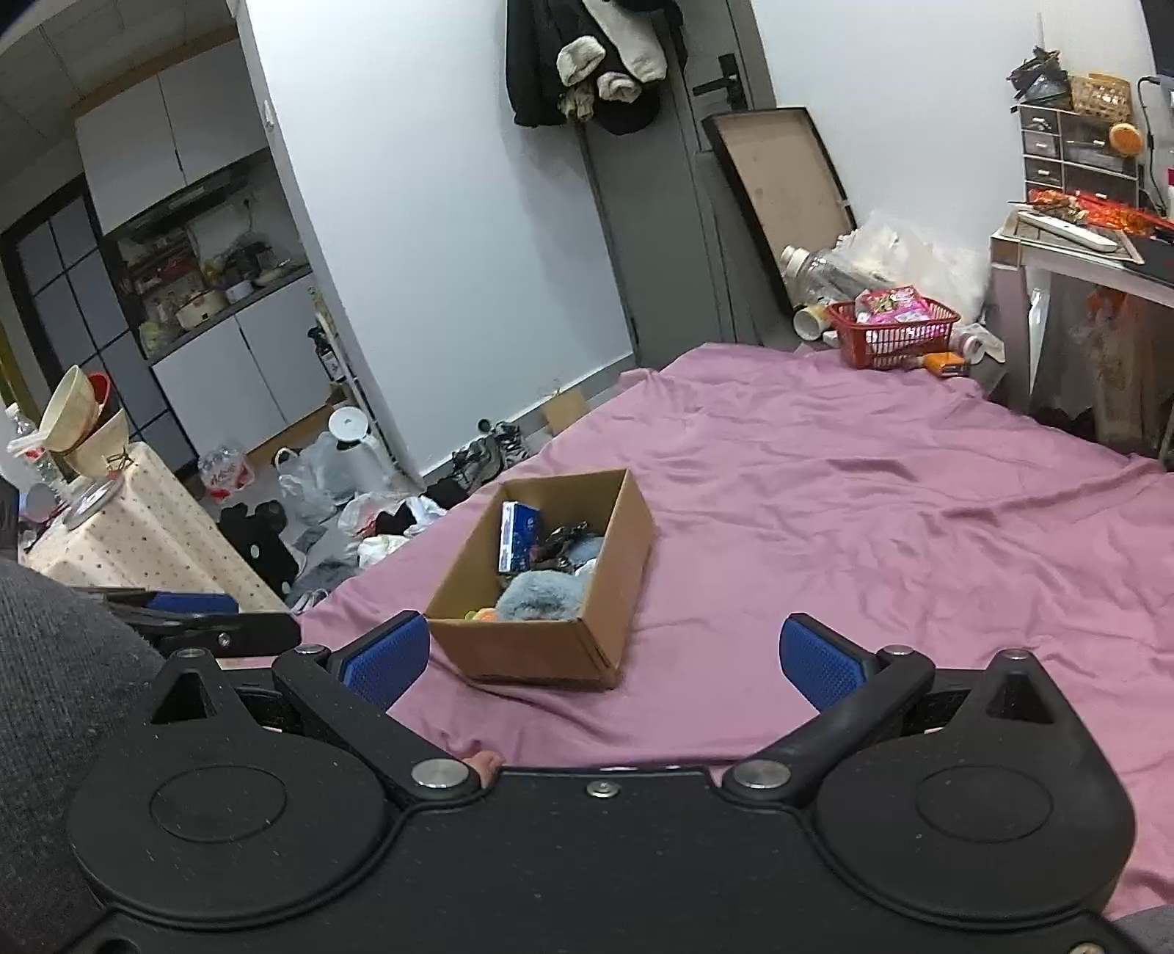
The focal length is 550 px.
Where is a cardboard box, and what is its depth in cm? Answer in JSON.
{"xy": [580, 654], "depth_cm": 41.8}
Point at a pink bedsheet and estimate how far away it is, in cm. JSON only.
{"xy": [894, 508], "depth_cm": 49.8}
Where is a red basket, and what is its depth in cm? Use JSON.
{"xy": [866, 346], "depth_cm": 75.8}
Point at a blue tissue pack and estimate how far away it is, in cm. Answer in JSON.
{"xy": [519, 521], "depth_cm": 57.0}
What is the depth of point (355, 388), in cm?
166.0
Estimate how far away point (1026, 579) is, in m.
0.38
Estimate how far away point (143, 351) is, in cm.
198.7
